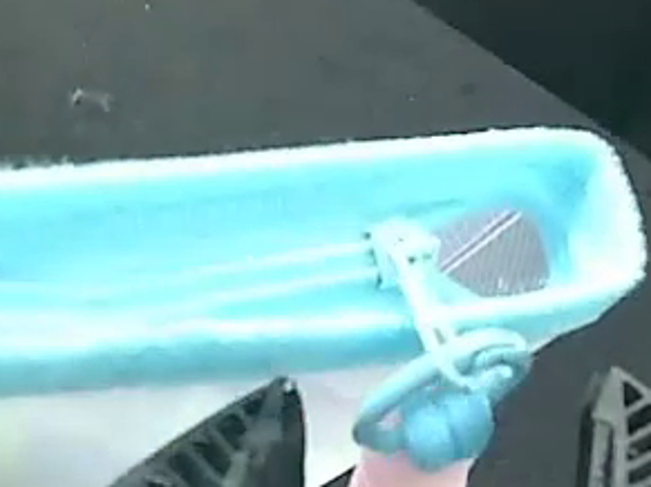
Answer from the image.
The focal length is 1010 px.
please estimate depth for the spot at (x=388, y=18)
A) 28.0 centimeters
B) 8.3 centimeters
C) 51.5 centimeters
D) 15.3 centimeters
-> C
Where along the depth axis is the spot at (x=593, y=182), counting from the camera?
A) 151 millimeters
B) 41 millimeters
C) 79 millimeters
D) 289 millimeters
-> A
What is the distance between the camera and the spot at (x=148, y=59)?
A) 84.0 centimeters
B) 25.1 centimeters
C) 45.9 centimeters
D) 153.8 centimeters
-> C
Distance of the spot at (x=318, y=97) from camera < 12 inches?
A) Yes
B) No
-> B
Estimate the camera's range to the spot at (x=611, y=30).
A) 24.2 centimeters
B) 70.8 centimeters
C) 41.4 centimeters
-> B
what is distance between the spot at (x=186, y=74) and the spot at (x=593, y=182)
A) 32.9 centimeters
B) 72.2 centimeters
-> A
